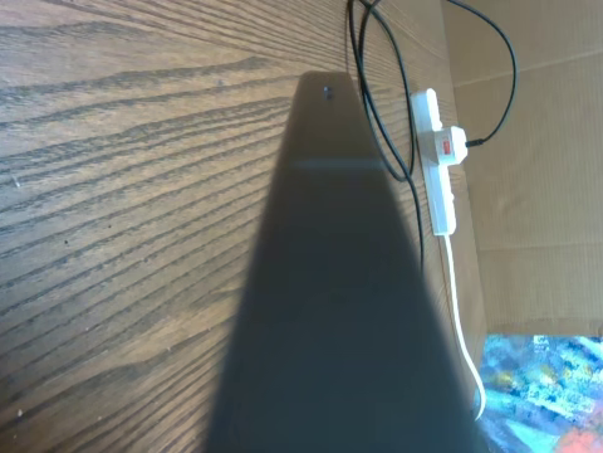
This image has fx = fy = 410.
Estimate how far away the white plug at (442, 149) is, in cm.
59.3
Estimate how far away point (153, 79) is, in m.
0.176
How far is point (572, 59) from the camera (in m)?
0.794
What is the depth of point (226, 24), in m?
0.223
